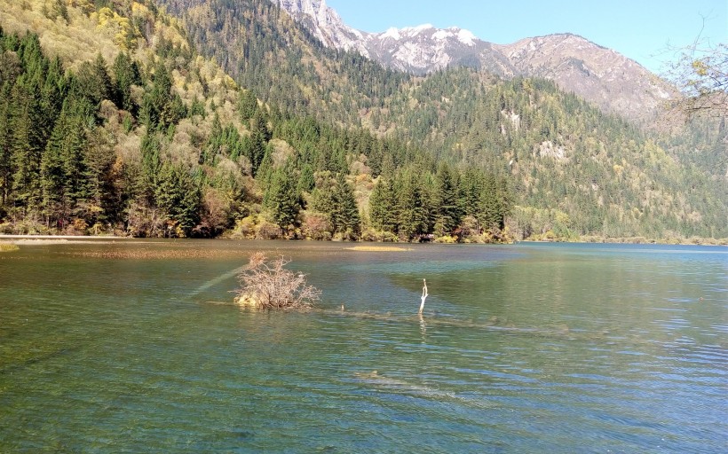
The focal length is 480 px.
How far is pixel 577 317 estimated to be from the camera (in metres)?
33.0

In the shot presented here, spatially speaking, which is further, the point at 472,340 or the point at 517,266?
the point at 517,266

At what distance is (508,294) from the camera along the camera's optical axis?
4350 centimetres

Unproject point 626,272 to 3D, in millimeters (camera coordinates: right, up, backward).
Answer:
(37674, -6566, -69562)

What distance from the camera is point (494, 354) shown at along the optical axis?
2225 centimetres

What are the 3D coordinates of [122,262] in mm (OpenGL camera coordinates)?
(-29499, -4292, -59281)

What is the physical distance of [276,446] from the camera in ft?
40.3

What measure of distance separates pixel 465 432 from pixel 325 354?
905cm

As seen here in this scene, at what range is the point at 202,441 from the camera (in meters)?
12.5

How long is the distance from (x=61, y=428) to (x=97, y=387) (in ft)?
10.7

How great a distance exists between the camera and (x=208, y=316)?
29.3m

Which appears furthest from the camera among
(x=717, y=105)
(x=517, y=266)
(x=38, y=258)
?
(x=517, y=266)

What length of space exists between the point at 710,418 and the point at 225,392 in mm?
15325

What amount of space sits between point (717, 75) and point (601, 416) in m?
10.1

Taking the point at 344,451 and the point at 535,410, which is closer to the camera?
the point at 344,451

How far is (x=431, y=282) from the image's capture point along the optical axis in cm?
5131

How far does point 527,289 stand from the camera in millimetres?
47562

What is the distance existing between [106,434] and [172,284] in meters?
31.9

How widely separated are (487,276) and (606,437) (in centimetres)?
4671

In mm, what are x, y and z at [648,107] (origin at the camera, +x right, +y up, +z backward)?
(8238, 3457, -14023)

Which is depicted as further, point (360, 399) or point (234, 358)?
point (234, 358)

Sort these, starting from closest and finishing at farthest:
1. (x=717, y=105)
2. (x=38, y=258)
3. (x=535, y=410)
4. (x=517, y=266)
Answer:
(x=717, y=105) < (x=535, y=410) < (x=38, y=258) < (x=517, y=266)

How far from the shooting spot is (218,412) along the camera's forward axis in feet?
47.0
